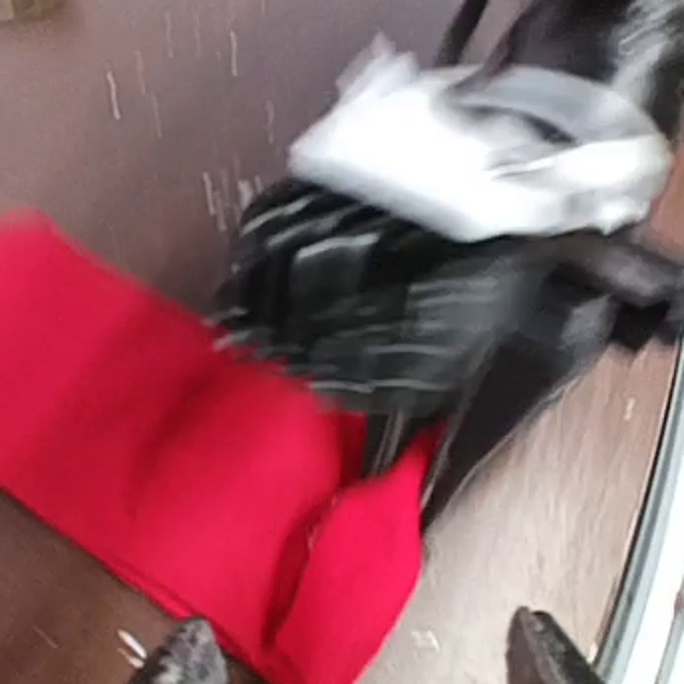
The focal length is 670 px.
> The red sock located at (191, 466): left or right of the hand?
Left
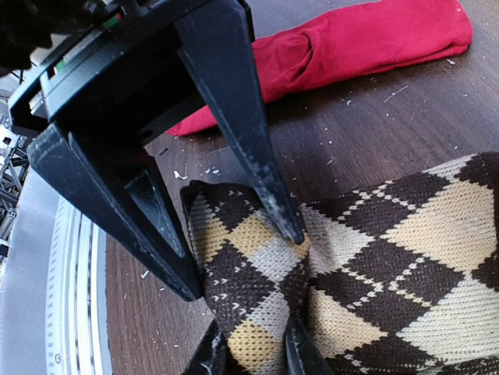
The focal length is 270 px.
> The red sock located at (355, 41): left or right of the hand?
Right
